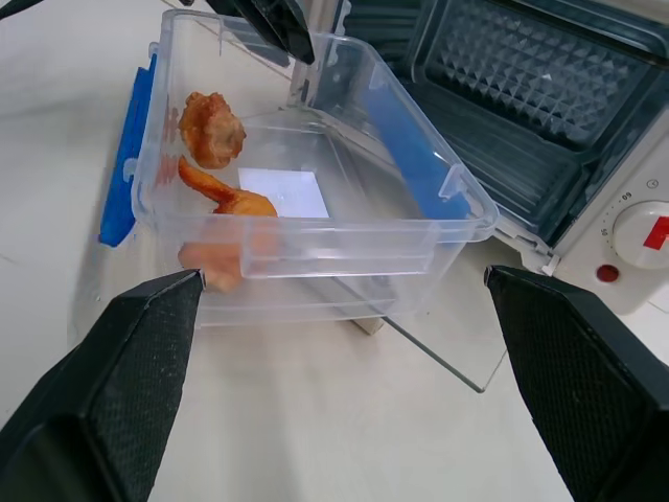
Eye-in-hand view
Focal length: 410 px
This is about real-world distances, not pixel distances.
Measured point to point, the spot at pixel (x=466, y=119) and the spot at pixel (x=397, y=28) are 11.8 cm apart.
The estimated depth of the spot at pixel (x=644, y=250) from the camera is 24.3 cm.
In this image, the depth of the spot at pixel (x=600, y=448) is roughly 6.2 cm.
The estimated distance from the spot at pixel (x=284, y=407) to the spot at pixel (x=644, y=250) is 22.7 cm.
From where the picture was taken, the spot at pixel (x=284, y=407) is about 18.5 cm away.
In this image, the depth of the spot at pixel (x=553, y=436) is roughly 7.4 cm.
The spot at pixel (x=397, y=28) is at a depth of 42.0 cm.
